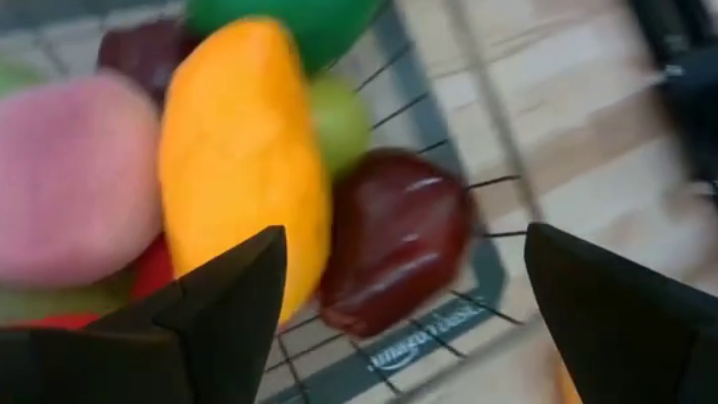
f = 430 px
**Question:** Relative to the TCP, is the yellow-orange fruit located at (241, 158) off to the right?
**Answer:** no

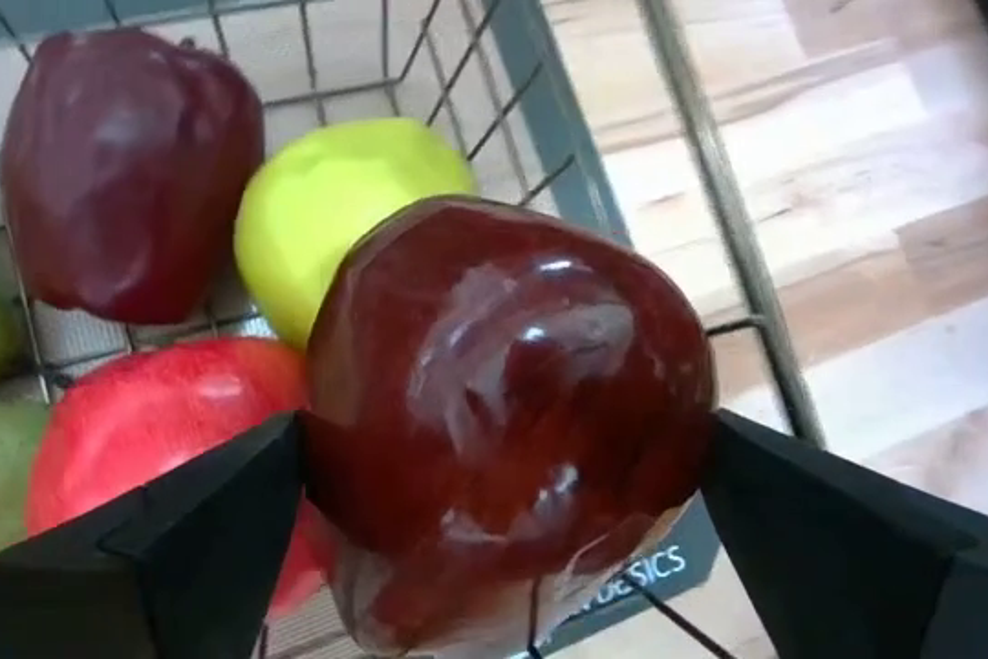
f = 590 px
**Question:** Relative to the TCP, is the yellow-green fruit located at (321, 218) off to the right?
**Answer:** no

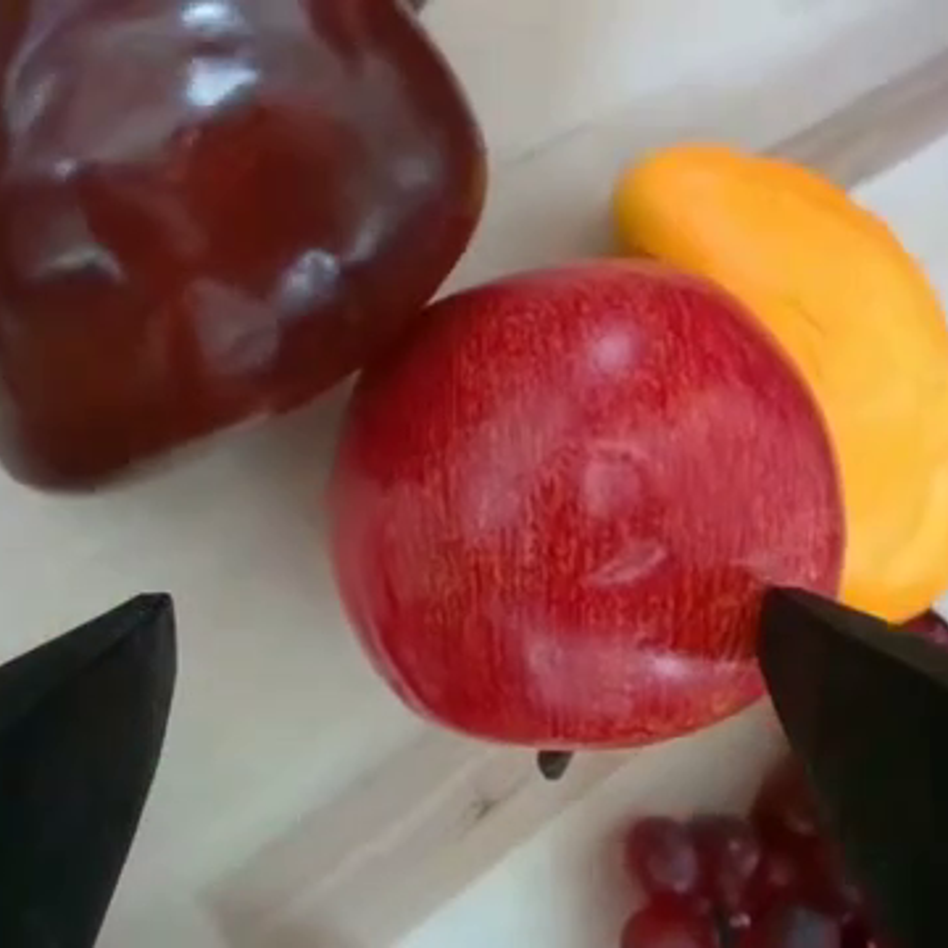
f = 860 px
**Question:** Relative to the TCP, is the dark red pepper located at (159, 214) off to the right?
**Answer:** no

